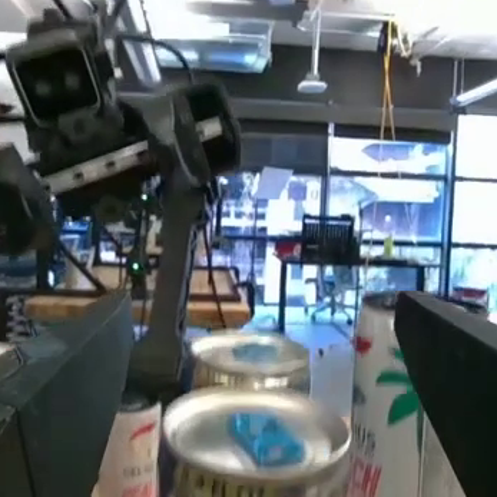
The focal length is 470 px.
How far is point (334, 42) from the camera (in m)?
4.01
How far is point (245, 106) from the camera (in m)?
4.25
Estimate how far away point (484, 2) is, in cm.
332.3
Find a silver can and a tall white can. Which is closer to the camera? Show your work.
Silver can: pixel (216, 470), depth ~ 11.6 cm
Tall white can: pixel (388, 417), depth ~ 18.9 cm
Comparison: 11.6 < 18.9
Closer to the camera: silver can
